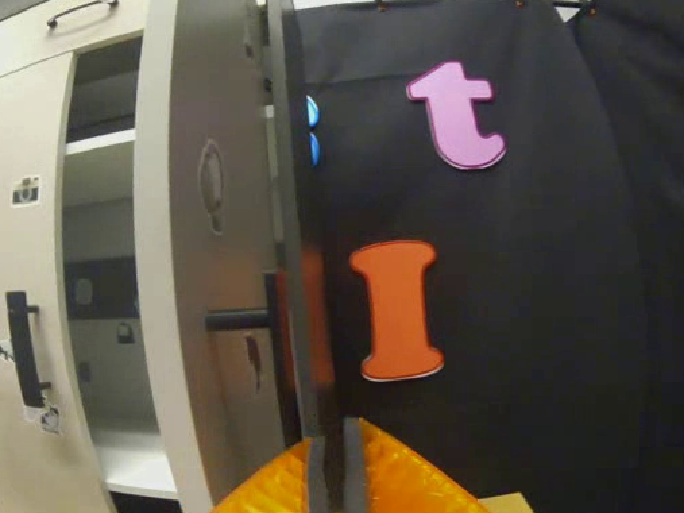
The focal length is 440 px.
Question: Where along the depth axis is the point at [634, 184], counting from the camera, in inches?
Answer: I'd say 15.2 in.

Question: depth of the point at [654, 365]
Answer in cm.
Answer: I'd estimate 36.4 cm.

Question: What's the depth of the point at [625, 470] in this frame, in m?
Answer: Roughly 0.361 m from the viewpoint.

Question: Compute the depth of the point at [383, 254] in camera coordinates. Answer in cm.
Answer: It's about 40.8 cm away.

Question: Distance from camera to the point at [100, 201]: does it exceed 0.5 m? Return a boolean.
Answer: false

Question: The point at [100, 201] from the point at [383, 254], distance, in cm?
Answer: Approximately 26.3 cm.

